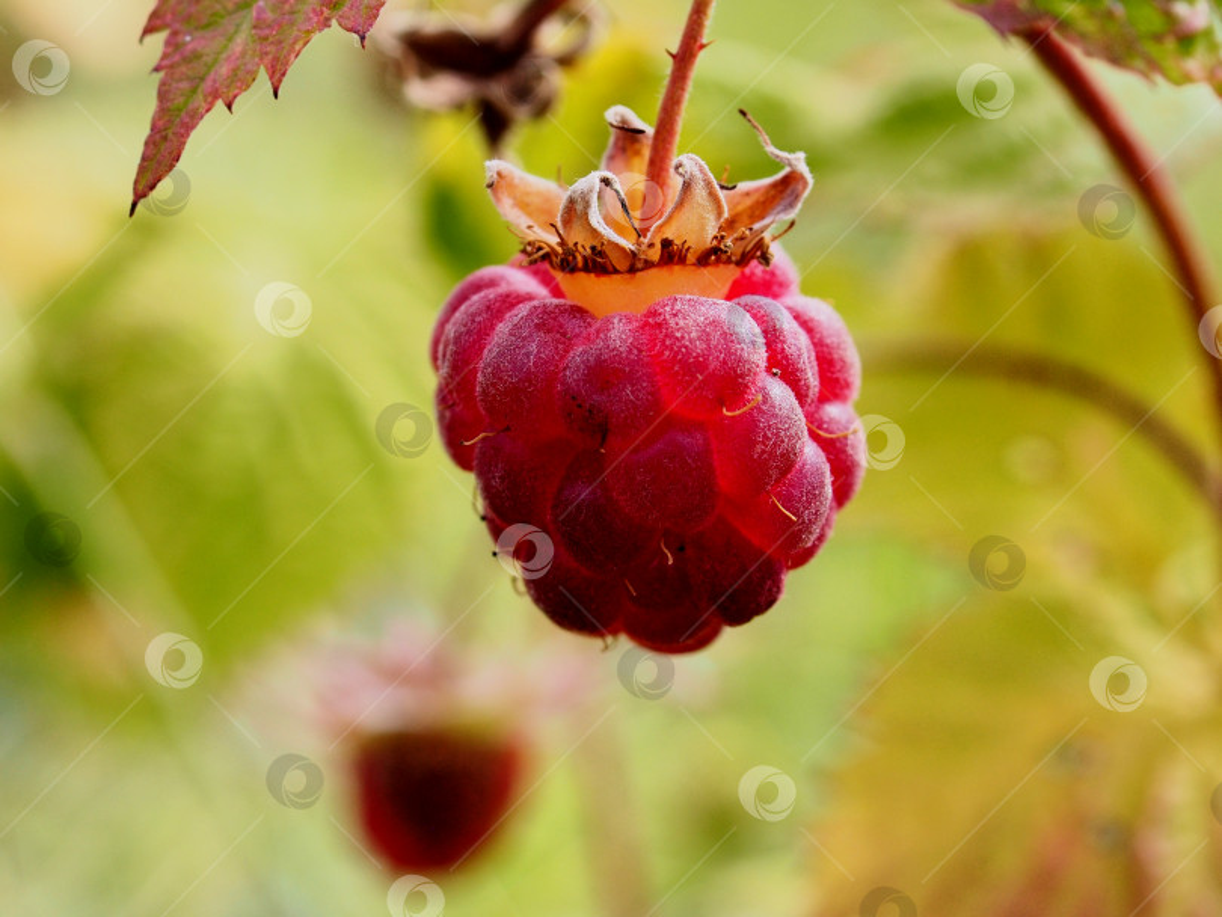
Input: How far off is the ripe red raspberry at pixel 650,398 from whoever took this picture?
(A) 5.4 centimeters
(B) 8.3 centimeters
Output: (B)
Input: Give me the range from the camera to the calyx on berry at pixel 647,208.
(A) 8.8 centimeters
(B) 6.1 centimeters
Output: (A)
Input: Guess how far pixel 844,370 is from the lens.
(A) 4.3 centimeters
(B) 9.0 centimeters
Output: (B)
